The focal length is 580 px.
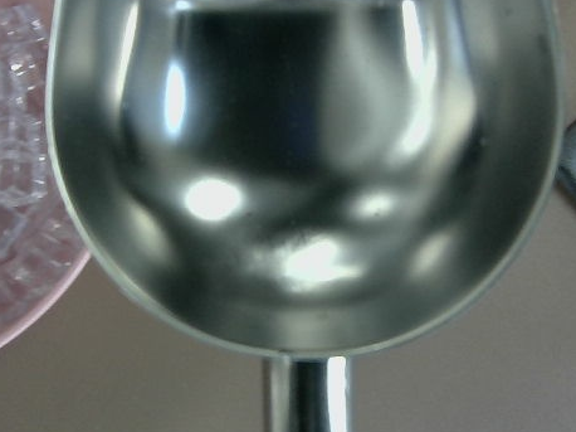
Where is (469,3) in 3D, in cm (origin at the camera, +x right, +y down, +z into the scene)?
(4.1, -4.8, 13.1)

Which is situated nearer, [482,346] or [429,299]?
[429,299]

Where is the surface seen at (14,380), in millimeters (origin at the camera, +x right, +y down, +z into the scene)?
(-140, 85, 295)

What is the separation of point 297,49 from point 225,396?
23.2cm

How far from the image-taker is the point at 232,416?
0.316 meters

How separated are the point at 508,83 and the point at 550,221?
26.7 cm

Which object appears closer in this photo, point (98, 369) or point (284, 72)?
point (284, 72)

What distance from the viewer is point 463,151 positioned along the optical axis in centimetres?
13.4

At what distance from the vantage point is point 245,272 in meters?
0.125

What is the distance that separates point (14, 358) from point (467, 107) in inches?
10.35

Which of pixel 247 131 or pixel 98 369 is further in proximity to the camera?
pixel 98 369

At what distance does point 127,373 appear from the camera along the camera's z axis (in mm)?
307

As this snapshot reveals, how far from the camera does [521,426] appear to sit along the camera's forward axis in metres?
0.351

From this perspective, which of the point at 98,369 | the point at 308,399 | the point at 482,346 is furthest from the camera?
the point at 482,346

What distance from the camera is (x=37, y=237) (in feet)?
0.881

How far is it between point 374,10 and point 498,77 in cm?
3.2

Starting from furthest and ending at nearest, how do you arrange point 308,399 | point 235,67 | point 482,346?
point 482,346
point 235,67
point 308,399

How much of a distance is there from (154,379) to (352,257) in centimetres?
21.4

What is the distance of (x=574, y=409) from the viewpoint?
14.14 inches

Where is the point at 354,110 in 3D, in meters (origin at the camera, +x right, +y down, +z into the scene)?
(0.015, -0.024, 0.132)

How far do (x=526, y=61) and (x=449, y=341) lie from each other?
0.245m

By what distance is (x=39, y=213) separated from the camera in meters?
0.272

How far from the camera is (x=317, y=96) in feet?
0.428
